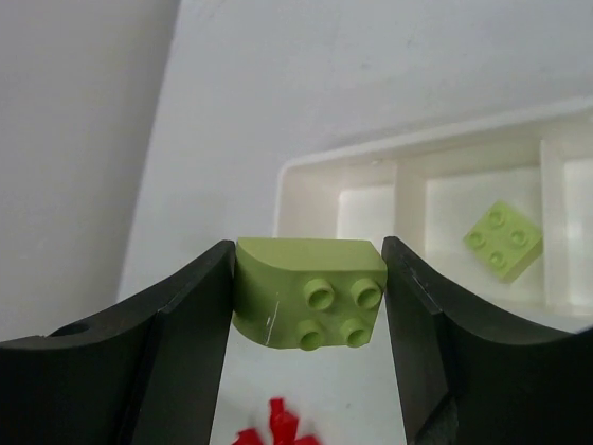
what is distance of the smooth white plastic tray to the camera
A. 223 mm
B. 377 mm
A

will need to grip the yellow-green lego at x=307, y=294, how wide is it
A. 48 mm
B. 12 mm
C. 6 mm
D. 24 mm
A

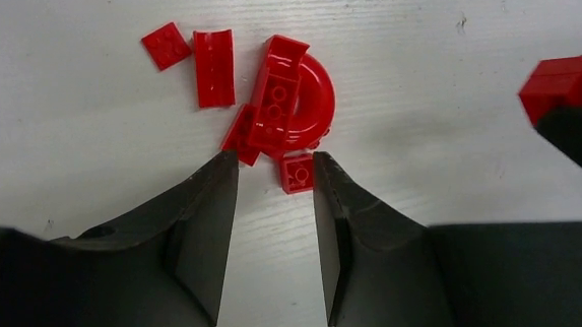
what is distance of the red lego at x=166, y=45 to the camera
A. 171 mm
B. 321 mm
A

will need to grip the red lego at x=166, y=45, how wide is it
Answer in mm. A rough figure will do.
16 mm

